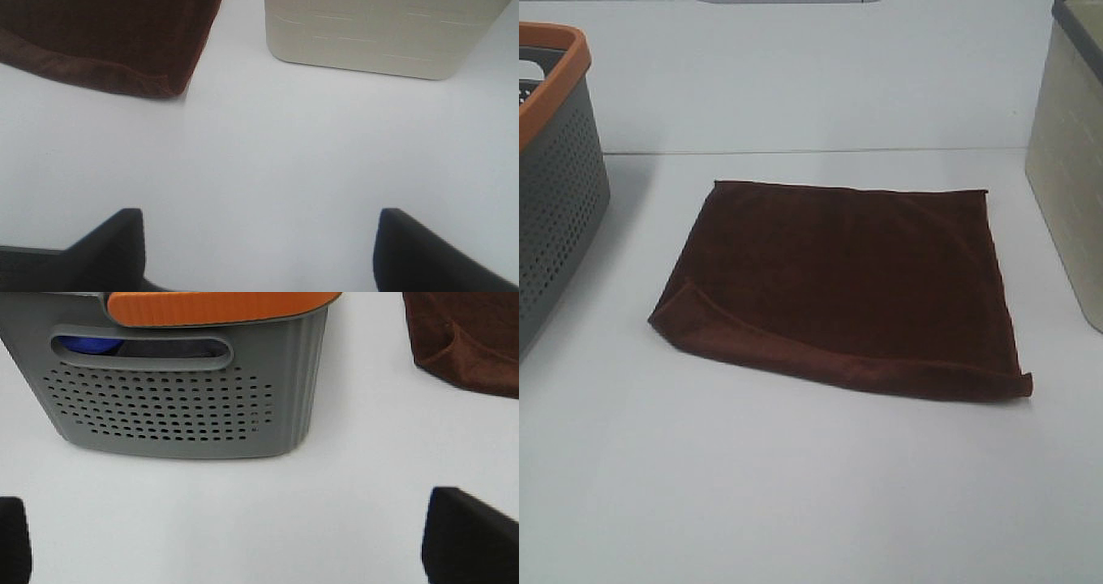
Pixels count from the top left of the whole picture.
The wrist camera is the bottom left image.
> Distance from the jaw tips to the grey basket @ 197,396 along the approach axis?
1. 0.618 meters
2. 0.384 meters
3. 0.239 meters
3
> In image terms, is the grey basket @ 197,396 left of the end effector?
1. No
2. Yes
2
